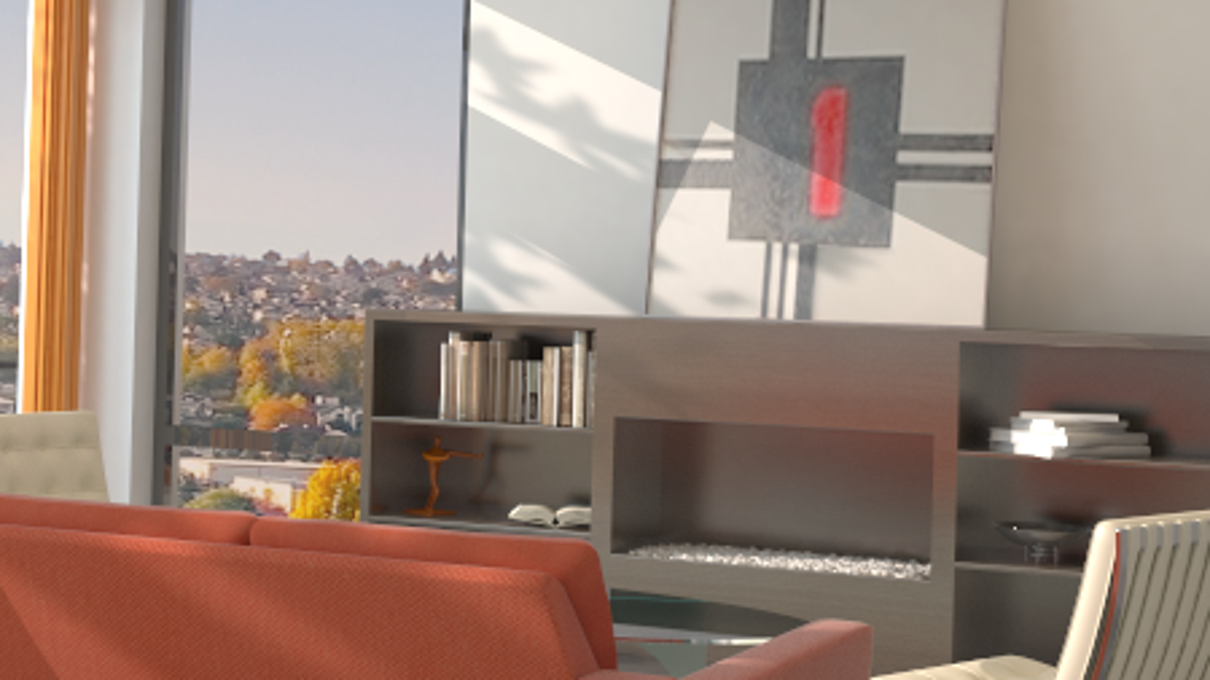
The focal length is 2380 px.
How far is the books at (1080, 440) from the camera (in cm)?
777.5
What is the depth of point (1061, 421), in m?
7.766
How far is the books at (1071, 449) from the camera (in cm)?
777.5
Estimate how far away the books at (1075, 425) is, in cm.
777.6
